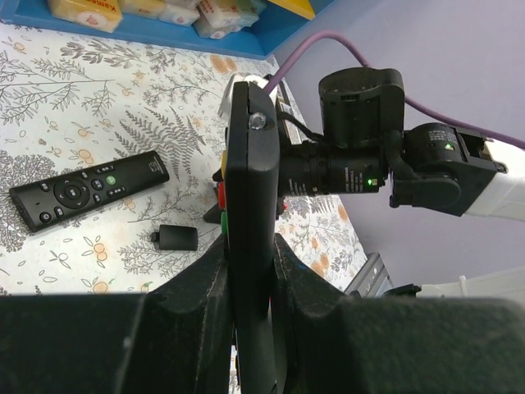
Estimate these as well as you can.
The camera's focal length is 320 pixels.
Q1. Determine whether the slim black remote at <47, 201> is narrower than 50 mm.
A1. Yes

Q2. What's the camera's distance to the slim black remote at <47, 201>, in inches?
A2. The camera is 10.3 in from the slim black remote at <47, 201>.

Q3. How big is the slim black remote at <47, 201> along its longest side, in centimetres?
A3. Probably 14.8 cm.

